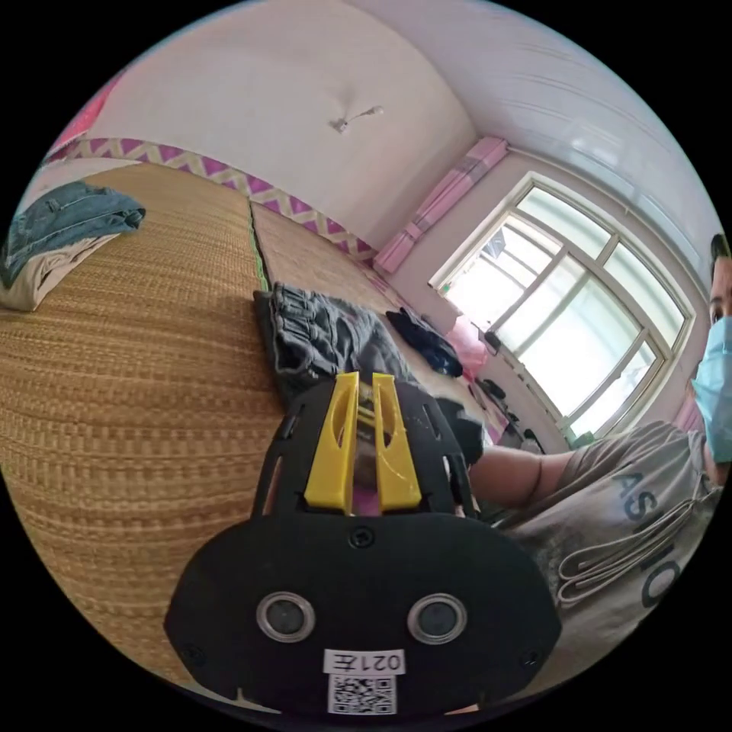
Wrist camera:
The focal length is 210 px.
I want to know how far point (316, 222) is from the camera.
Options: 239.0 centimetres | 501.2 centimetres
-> 239.0 centimetres
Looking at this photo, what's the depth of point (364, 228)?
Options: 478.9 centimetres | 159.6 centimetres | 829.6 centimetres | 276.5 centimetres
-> 276.5 centimetres
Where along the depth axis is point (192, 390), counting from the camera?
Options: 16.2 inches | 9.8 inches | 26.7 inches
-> 9.8 inches
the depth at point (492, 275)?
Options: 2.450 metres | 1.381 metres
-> 2.450 metres
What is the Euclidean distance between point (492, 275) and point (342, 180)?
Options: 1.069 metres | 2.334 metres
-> 2.334 metres
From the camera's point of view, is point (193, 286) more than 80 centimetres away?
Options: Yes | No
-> No
